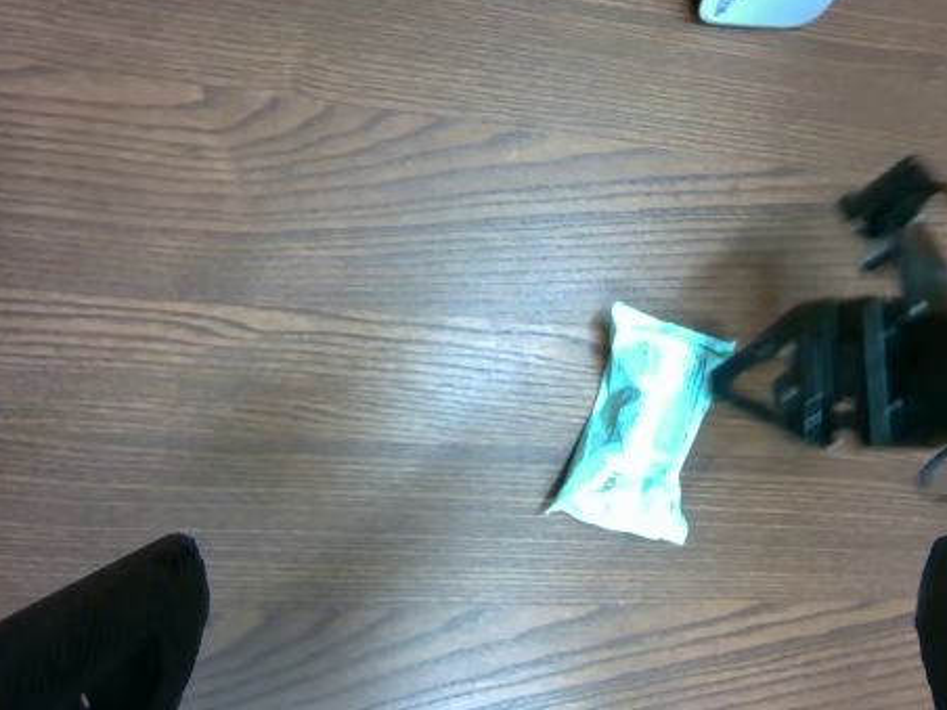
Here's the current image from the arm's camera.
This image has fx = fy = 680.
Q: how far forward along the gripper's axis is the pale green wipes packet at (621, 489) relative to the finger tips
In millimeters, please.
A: Around 241mm
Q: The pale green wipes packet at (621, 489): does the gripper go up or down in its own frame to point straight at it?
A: Down
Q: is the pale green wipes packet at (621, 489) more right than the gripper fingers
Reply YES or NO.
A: YES
